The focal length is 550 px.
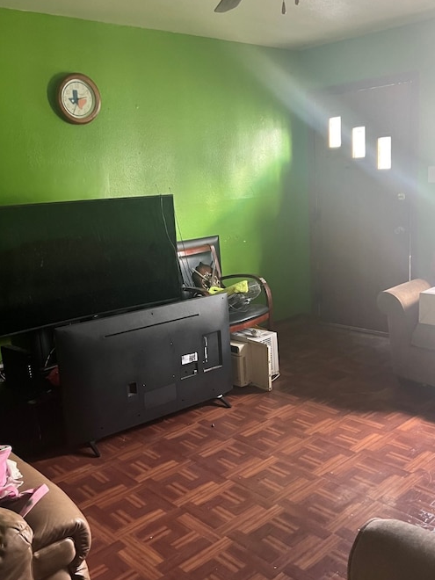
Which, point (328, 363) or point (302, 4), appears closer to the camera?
point (302, 4)

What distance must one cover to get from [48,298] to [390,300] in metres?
2.04

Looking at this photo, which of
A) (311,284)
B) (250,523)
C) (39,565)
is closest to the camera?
(39,565)

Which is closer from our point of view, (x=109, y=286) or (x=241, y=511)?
(x=241, y=511)

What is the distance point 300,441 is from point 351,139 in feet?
9.06

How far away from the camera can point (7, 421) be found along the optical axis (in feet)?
9.57

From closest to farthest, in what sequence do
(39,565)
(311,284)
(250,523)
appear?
(39,565) < (250,523) < (311,284)

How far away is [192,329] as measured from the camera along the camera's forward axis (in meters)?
3.21

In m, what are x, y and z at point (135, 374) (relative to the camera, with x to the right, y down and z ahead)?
(-0.44, 0.46, 2.99)

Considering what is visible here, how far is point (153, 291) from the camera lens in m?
3.43

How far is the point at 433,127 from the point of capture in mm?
4064

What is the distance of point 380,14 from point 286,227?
1851mm

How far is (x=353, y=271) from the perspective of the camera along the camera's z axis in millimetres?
4738

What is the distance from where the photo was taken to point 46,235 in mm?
2961

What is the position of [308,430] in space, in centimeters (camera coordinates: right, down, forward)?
(50, 77, 302)

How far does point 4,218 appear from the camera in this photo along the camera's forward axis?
281 centimetres

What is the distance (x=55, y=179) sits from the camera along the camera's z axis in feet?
11.1

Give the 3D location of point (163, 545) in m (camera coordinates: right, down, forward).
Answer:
(-0.21, 0.99, 2.15)

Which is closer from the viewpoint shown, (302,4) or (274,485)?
(274,485)

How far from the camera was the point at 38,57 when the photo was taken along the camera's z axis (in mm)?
3243

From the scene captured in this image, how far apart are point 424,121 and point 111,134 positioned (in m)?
2.34

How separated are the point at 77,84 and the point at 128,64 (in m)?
0.44

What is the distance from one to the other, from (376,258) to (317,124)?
4.31 feet
